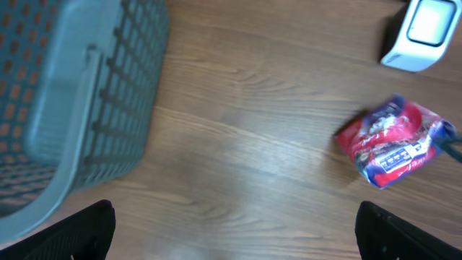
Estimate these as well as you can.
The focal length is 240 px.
Input: Please estimate how far the snack packet seen at (388, 141) lies ahead of the gripper tips along its pointing axis. Answer in inches.
Output: 9.3 inches
Input: how far sideways is the snack packet seen at (388, 141) from the tool tip
Answer in inches.
Output: Right by 9.3 inches
